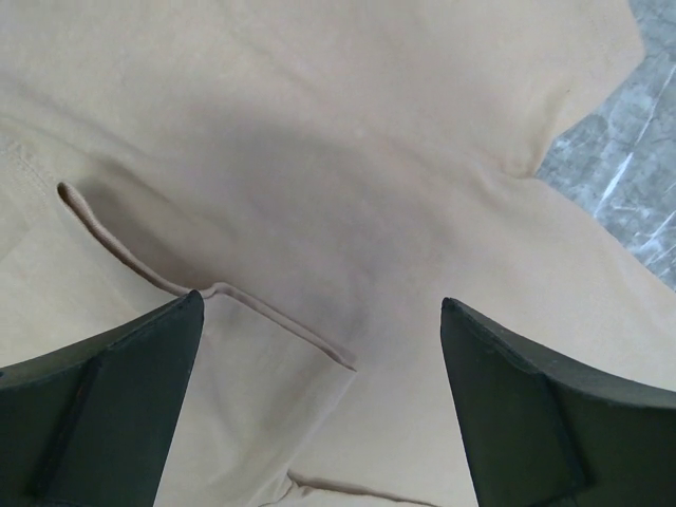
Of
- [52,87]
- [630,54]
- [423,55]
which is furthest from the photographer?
[630,54]

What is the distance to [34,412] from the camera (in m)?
0.068

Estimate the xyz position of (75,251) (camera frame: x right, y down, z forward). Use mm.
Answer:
(-112, -2, 176)

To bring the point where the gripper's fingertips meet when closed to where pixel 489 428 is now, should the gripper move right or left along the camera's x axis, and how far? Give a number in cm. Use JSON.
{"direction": "right", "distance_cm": 4.4}

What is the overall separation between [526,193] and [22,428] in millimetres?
243

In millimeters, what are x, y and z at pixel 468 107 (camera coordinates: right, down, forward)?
(68, -77, 211)

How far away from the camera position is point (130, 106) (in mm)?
167

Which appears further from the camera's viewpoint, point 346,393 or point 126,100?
point 346,393

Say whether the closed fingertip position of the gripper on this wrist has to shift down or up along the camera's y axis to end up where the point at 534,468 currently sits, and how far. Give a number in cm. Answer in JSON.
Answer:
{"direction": "down", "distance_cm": 2.3}

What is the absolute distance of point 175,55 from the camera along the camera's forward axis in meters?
0.167

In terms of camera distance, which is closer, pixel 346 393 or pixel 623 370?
pixel 346 393

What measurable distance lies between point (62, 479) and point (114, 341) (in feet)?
0.100

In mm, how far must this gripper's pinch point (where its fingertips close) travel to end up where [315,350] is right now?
83

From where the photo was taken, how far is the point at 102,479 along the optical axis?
88 mm

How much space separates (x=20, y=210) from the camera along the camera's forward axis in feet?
0.544

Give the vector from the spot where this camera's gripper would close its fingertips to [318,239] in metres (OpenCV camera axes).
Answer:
(-0.003, -0.026, 0.058)

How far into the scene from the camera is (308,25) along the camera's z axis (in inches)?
7.02

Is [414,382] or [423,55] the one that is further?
[414,382]

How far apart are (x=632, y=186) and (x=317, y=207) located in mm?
207

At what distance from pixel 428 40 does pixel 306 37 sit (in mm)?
59

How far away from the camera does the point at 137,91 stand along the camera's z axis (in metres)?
0.166

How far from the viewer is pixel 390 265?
22.4 centimetres

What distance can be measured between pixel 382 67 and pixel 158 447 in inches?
6.98

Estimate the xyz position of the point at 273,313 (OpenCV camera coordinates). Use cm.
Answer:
(-3.2, 2.9, 21.1)

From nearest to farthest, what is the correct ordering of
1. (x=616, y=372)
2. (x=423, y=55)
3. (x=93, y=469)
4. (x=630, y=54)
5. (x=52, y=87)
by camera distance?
(x=93, y=469) → (x=52, y=87) → (x=423, y=55) → (x=630, y=54) → (x=616, y=372)

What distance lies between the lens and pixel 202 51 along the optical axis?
0.169 meters

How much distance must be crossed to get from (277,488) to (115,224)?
0.579 feet
